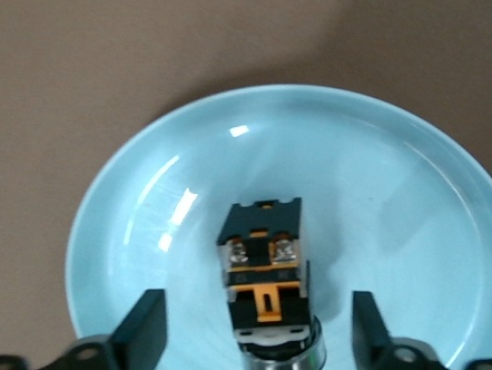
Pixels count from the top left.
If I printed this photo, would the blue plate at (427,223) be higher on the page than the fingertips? yes
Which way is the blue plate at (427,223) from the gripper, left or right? right
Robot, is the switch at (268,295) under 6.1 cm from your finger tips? yes
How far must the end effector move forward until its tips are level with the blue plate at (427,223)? 8 mm
